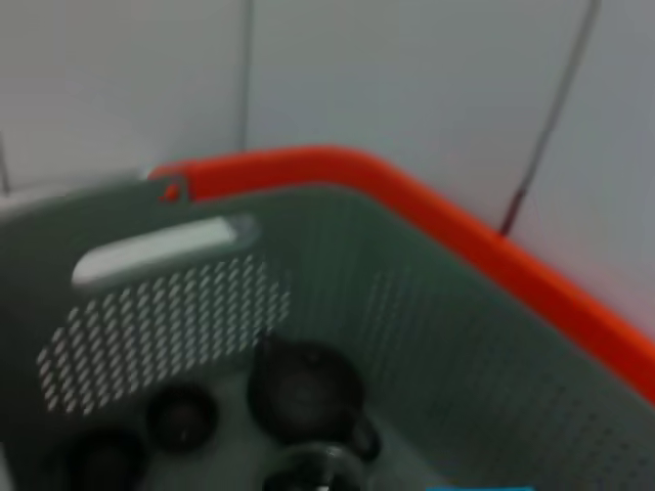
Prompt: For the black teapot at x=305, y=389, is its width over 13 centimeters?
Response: no

